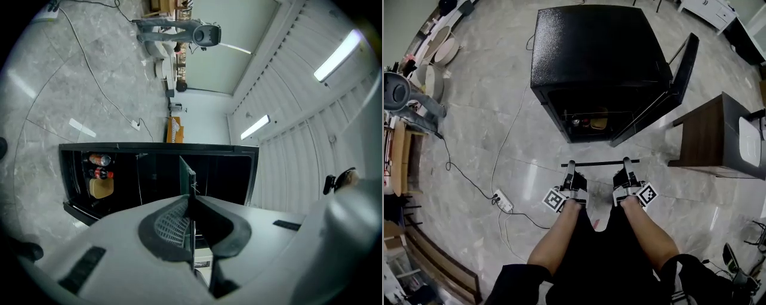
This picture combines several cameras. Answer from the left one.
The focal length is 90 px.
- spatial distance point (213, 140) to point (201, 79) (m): 2.30
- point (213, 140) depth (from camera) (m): 3.55
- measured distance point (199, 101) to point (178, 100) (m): 0.80
